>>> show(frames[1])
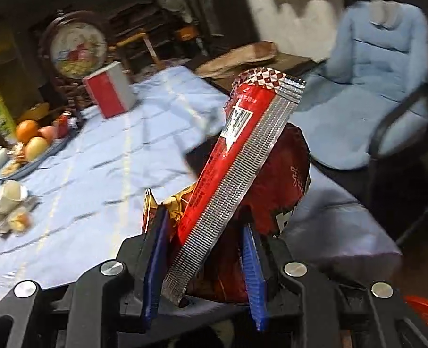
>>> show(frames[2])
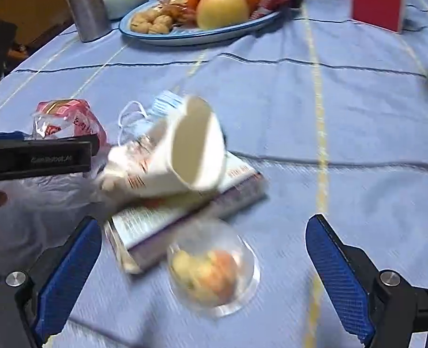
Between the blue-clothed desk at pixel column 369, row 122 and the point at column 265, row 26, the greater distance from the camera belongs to the point at column 265, row 26.
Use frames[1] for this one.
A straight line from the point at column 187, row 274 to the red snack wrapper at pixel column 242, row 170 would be 0.044 m long.
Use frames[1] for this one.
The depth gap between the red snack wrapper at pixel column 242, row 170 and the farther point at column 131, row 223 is 0.245 m.
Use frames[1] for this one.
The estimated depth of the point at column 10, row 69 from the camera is 2.683 m.
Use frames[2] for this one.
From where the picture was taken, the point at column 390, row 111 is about 0.252 m away.
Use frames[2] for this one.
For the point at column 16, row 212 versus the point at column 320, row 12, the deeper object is the point at column 320, row 12.
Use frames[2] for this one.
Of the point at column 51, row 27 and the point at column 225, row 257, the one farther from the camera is the point at column 51, row 27.
